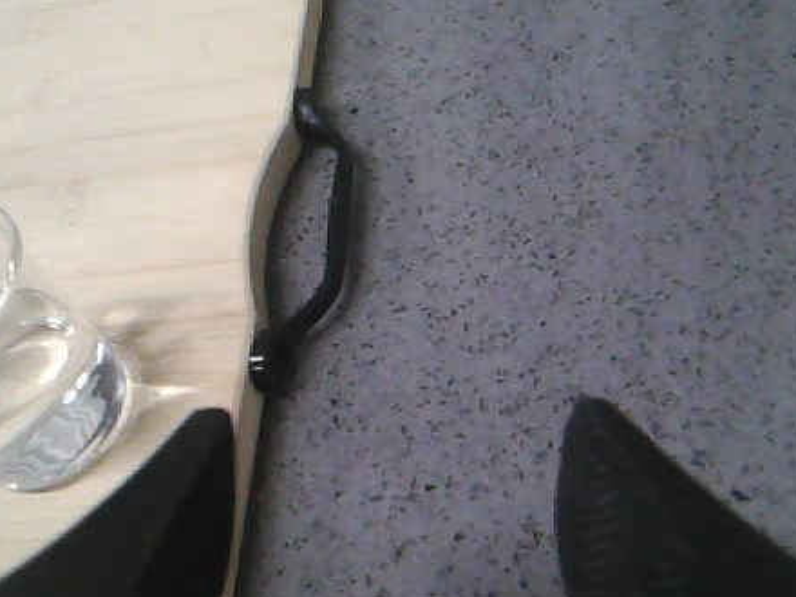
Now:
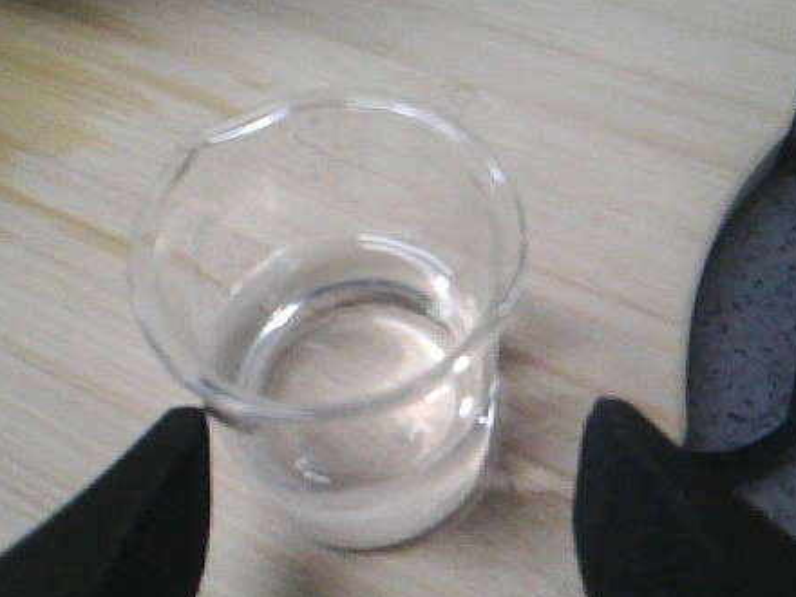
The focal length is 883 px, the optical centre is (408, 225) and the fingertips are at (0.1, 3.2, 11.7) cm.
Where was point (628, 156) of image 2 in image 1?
[192, 177]
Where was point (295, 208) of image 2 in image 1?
out of view
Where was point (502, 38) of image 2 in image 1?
[97, 142]
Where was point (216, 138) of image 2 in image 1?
out of view
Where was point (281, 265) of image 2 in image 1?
out of view
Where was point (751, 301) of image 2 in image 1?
[308, 231]
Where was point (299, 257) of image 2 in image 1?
out of view
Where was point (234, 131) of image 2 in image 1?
out of view
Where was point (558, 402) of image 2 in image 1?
[175, 339]
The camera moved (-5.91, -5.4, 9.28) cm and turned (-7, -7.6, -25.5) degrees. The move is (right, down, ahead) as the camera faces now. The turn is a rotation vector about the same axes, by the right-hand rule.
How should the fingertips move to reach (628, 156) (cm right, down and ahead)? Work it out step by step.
In image 1: (192, 177)
Lens distortion: small
Without the rotation = (192, 177) rotated by (7, 7.6, 25.5) degrees = (371, 10)
Disparity in x = 371 - 628 = -257 px
Pixels from centre = 371 - 408 = -37 px
Depth = (focal length * move right - pixels from centre * move ahead) / disparity = (883 * (-5.91) - (-37) * 9.28) / (-257) = (-5218.53 - (-343.36)) / (-257) = -4875.17 / (-257) = 19.0 cm
Right of the camera = (x - centre x) * depth / focal length = (628 - 408) * 19.0 / 883 = 4.7 cm
Down from the camera = (y - centre y) * depth / focal length = (156 - 225) * 19.0 / 883 = -1.5 cm
Offset = (right, down, depth) - fingertips = (4.7, -1.5, 19.0) - (0.1, 3.2, 11.7) = (4.6, -4.7, 7.3) cm
Between the fingers? no
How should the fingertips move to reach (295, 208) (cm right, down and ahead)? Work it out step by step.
In image 1: out of view, so can't triangulate
Depth by eye: about 15.5 cm
Right of the camera = (x - centre x) * depth / focal length = (295 - 408) * 15.5 / 883 = -2.0 cm
Down from the camera = (y - centre y) * depth / focal length = (208 - 225) * 15.5 / 883 = -0.3 cm
Offset = (right, down, depth) - fingertips = (-2.0, -0.3, 15.5) - (0.1, 3.2, 11.7) = (-2.1, -3.5, 3.8) cm
Between the fingers? no
